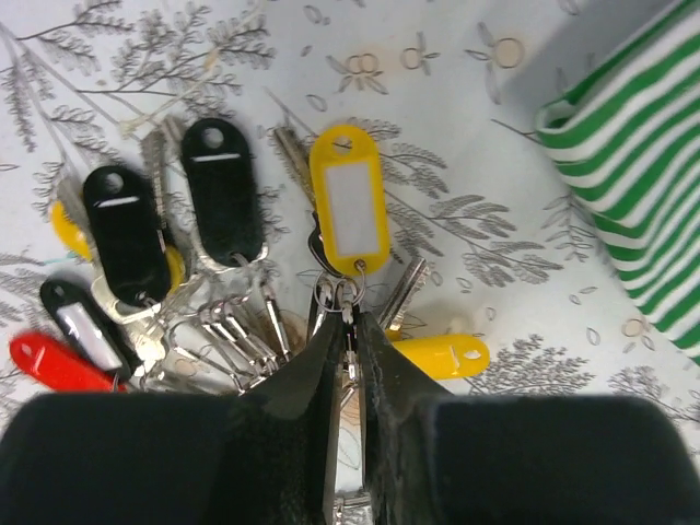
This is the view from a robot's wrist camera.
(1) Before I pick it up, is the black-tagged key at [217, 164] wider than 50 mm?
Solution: No
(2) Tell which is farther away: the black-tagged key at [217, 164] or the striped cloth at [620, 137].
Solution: the black-tagged key
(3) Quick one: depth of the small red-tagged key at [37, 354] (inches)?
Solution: I'd estimate 7 in.
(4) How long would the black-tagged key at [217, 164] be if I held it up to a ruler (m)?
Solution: Somewhere around 0.05 m.
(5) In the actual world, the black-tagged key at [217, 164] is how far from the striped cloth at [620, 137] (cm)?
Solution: It comes to 11 cm.
